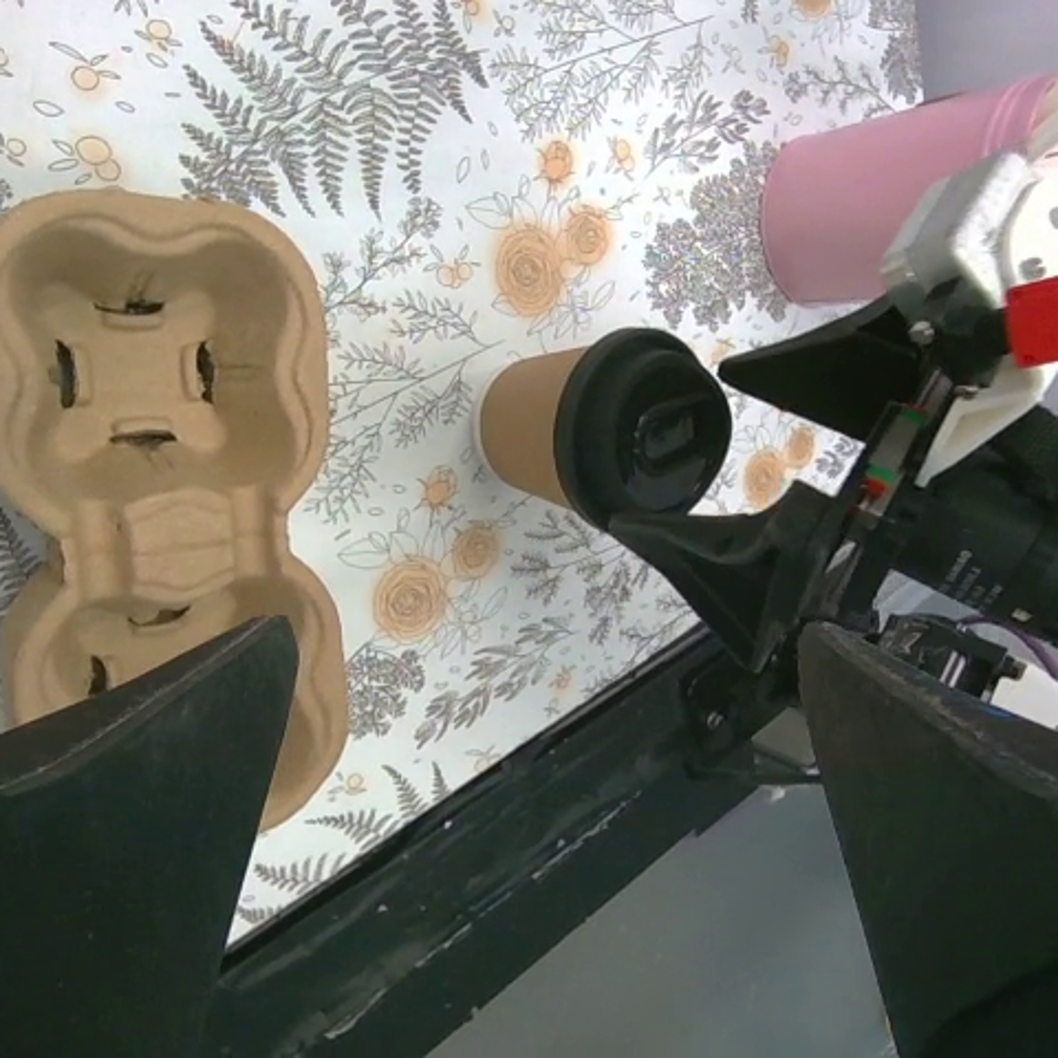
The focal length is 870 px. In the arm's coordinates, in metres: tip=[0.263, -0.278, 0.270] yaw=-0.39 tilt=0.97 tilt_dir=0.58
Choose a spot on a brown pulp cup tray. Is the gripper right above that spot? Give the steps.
Brown pulp cup tray: at (144, 340)
Spot straight below the gripper: (215, 538)
Gap right in the image ≈ -0.009 m
Gap up in the image ≈ 0.066 m
Image right, in the arm's axes = (cos(yaw), sin(yaw)) = (cos(-0.39), sin(-0.39)) = (0.925, -0.380)
Image up, in the arm's axes = (-sin(yaw), cos(yaw)) = (0.380, 0.925)
Move = gap right × image right + gap up × image up = -0.009 × (0.925, -0.380) + 0.066 × (0.380, 0.925) = (0.017, 0.064) m
Target = tip + move = (0.263, -0.278) + (0.017, 0.064) = (0.280, -0.214) m
Length of the move = √(0.017² + 0.064²) = 0.066 m
Lined up (within 0.02 m)? 0.066 ≥ 0.02, so no
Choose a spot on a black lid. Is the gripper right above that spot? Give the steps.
Black lid: at (644, 413)
Spot straight below the gripper: (215, 538)
Gap right in the image ≈ 0.163 m
Gap up in the image ≈ 0.041 m
Image right, in the arm's axes = (cos(yaw), sin(yaw)) = (cos(-0.39), sin(-0.39)) = (0.925, -0.380)
Image up, in the arm's axes = (-sin(yaw), cos(yaw)) = (0.380, 0.925)
Move = gap right × image right + gap up × image up = 0.163 × (0.925, -0.380) + 0.041 × (0.380, 0.925) = (0.166, -0.024) m
Target = tip + move = (0.263, -0.278) + (0.166, -0.024) = (0.429, -0.302) m
Length of the move = √(0.166² + (-0.024)²) = 0.168 m
Lined up (within 0.02 m)? 0.168 ≥ 0.02, so no
